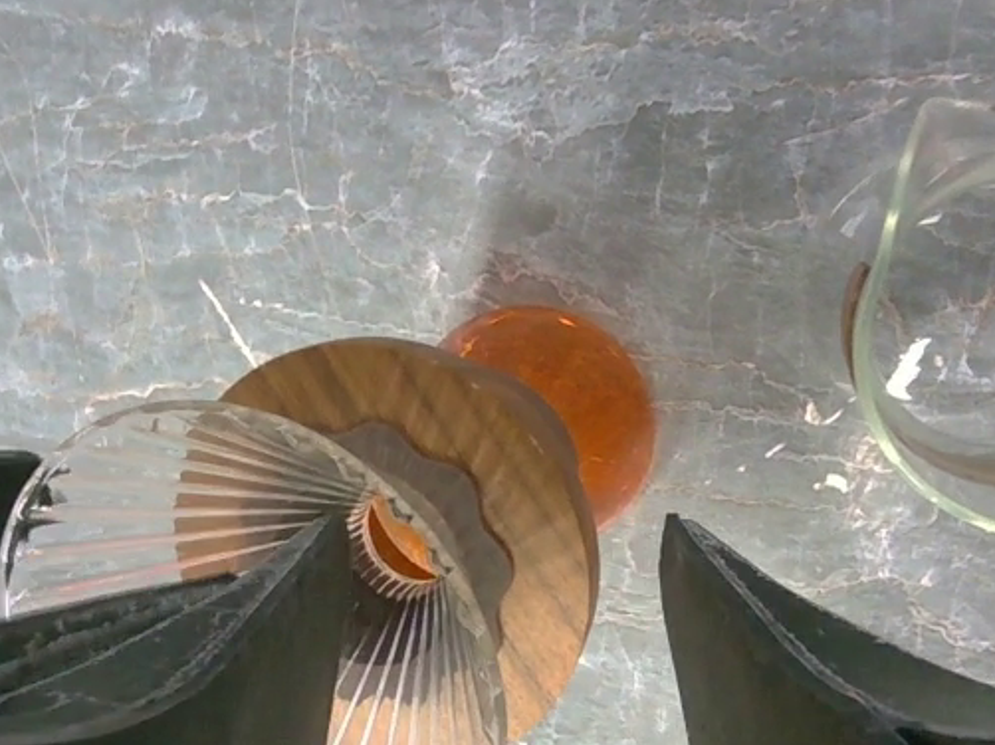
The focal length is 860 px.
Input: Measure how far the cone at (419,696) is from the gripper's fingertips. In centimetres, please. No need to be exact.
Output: ~6 cm
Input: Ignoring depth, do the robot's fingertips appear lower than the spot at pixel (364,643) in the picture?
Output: no
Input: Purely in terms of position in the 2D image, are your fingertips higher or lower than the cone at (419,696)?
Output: higher
